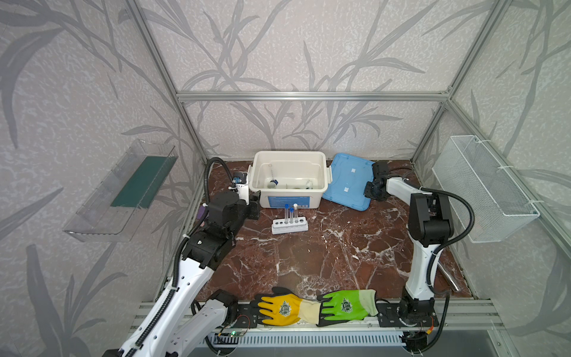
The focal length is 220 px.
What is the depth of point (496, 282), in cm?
76.7
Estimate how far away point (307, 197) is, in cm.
95.1
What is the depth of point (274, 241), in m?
0.941
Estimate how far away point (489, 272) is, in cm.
79.1
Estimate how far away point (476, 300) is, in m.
0.831
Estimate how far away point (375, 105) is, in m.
1.043
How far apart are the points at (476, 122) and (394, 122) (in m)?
0.340
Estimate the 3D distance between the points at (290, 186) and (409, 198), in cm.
58.7
